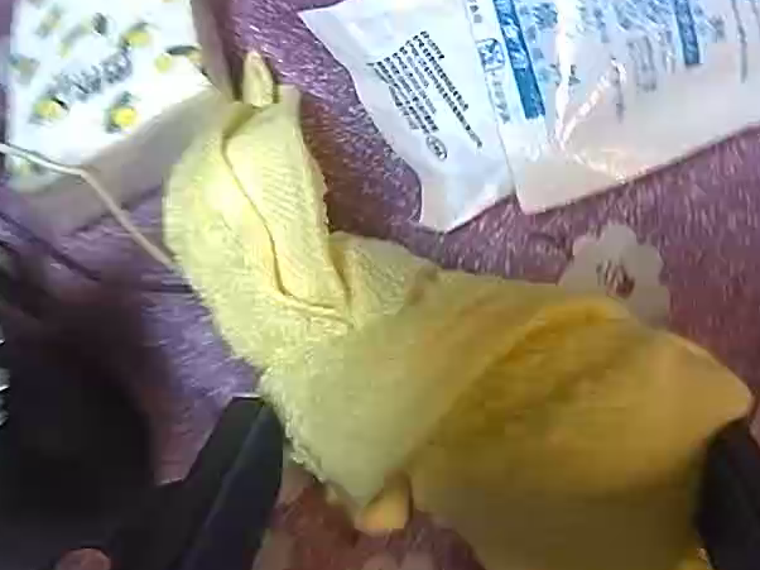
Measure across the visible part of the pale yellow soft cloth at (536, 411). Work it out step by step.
True span ~ 4.1 cm
Edge pixels: (457, 532), (610, 300)
Span in pixels = sqrt((610 - 457)**2 + (532 - 300)**2) = 278 px
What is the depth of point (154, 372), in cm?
14.8
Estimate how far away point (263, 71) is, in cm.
17.6
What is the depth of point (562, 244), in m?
0.155
